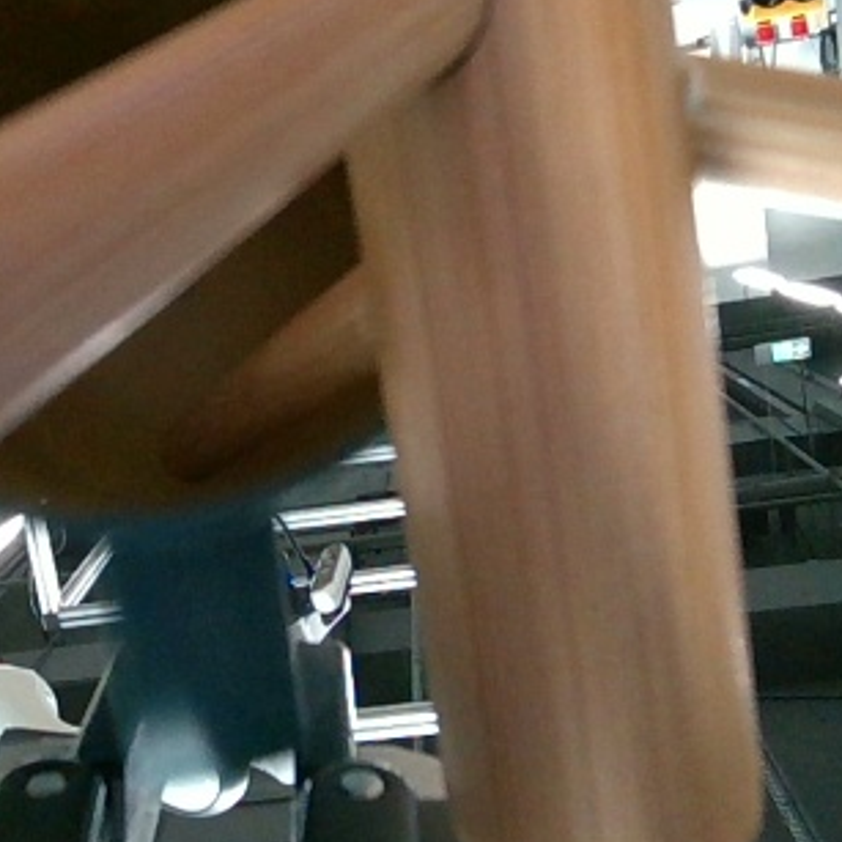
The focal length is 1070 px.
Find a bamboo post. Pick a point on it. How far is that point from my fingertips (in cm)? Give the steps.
Where the fingertips would meet: pixel (229, 742), depth ≈ 16.4 cm
Bamboo post: pixel (522, 198), depth ≈ 6.7 cm
Ahead = object depth - fingertip depth = 6.7 - 16.4 = -9.7 cm
Right of the fingertips ≈ 2.5 cm
Down from the fingertips ≈ -7.1 cm
Straight-line distance = sqrt(ahead^2 + right^2 + down^2) = sqrt((-9.7)^2 + 2.5^2 + (-7.1)^2) = 12.3 cm
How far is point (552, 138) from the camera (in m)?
0.066
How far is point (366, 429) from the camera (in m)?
0.098
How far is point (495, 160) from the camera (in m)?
0.067
